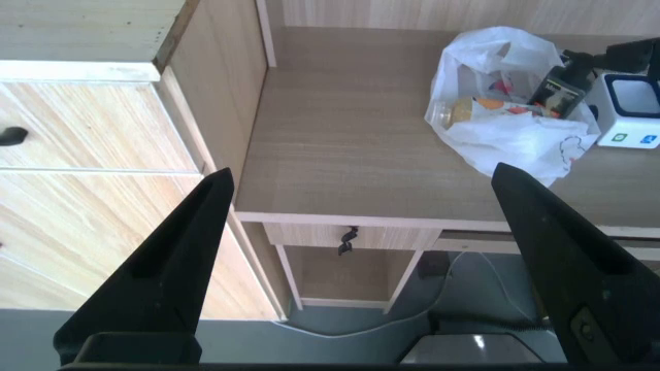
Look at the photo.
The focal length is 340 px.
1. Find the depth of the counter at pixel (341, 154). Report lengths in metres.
0.552 metres
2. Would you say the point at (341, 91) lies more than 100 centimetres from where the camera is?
No
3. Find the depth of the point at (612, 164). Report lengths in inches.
21.5 inches
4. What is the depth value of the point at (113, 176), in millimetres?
410 millimetres
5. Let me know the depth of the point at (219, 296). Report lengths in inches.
32.6 inches
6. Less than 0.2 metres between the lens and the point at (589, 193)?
No
